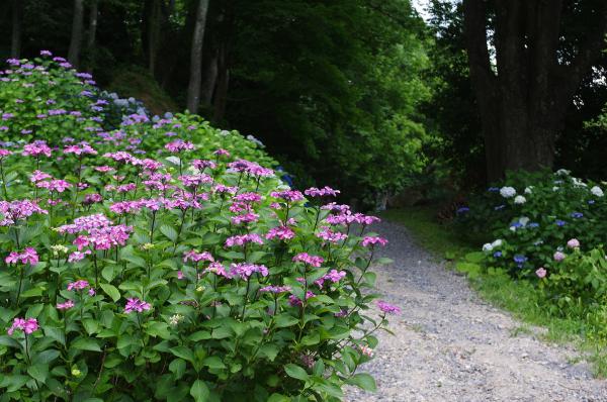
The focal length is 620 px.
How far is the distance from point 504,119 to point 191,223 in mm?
7812

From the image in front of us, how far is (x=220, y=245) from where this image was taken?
8.30ft

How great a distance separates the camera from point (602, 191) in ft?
25.1

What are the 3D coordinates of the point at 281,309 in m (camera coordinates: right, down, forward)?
(-0.08, 0.39, 2.27)

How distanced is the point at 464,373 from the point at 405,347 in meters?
0.52

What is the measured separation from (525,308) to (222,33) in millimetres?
8053

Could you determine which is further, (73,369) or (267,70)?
(267,70)

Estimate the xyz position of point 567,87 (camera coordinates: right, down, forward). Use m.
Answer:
(3.91, -1.69, 9.26)

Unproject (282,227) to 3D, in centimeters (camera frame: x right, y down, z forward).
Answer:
(-8, 10, 240)

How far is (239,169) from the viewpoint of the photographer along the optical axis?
2.80 m

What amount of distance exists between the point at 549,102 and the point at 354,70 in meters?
3.93

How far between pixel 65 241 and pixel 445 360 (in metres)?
2.85

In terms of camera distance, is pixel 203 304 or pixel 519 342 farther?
pixel 519 342

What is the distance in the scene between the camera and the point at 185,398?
6.87 ft

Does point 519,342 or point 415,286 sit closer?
point 519,342

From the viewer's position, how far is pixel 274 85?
10180 mm

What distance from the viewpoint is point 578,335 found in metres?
4.89

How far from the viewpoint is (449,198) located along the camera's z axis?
47.9 feet

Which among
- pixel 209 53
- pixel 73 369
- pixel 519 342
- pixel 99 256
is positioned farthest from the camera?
pixel 209 53

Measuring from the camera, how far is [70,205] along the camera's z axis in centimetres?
302

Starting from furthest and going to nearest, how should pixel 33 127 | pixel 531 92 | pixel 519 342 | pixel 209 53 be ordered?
pixel 209 53
pixel 531 92
pixel 33 127
pixel 519 342

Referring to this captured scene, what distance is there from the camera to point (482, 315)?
5.59 meters

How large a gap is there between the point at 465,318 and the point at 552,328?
0.74 metres
